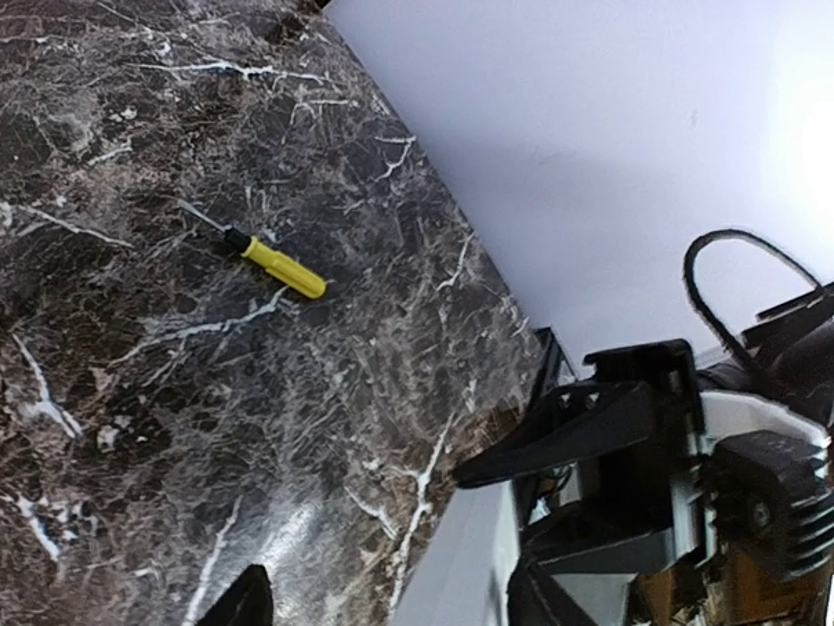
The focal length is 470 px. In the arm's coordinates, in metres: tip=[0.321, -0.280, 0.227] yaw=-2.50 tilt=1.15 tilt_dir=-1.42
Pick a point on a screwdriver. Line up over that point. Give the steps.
Screwdriver: pixel (276, 263)
Going straight down, the gripper lands at: (119, 561)
Gap right in the image ≈ 0.075 m
Gap up in the image ≈ 0.237 m
Image right, in the arm's axes = (cos(yaw), sin(yaw)) = (cos(-2.50), sin(-2.50)) = (-0.801, -0.598)
Image up, in the arm's axes = (-sin(yaw), cos(yaw)) = (0.598, -0.801)
Move = gap right × image right + gap up × image up = 0.075 × (-0.801, -0.598) + 0.237 × (0.598, -0.801) = (0.082, -0.235) m
Target = tip + move = (0.321, -0.280) + (0.082, -0.235) = (0.403, -0.515) m
Length of the move = √(0.082² + (-0.235)²) = 0.249 m
Lined up before moving (within 0.02 m)? 0.249 ≥ 0.02, so no
